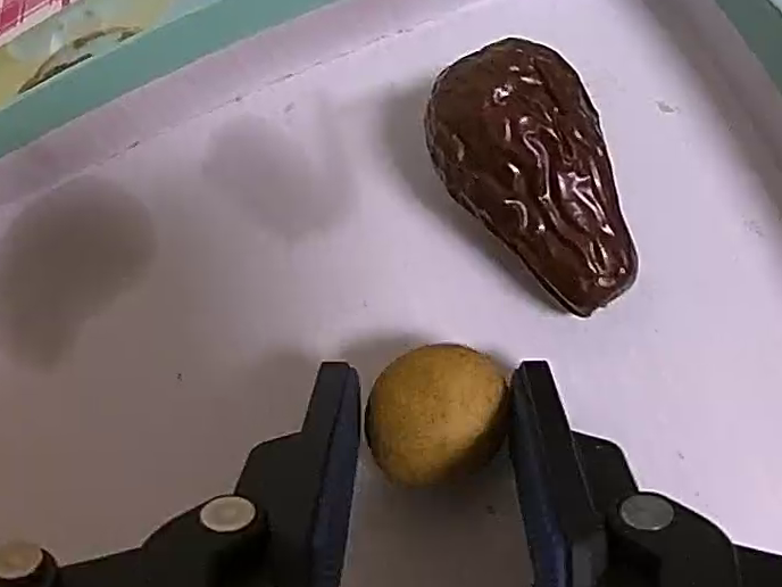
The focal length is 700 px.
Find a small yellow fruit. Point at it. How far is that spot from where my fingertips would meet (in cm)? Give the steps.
Where the fingertips would meet: at (432, 395), depth: about 12.9 cm
Small yellow fruit: at (438, 413), depth: about 11.1 cm
Forward = object depth - fingertip depth = 11.1 - 12.9 = -1.8 cm
Right of the fingertips: about 0.1 cm
Down from the fingertips: about -0.2 cm
Distance = sqrt(forward^2 + right^2 + down^2) = sqrt((-1.8)^2 + 0.1^2 + (-0.2)^2) = 1.8 cm
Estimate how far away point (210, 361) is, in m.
0.15
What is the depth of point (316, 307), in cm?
14.9
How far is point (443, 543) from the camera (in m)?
0.12
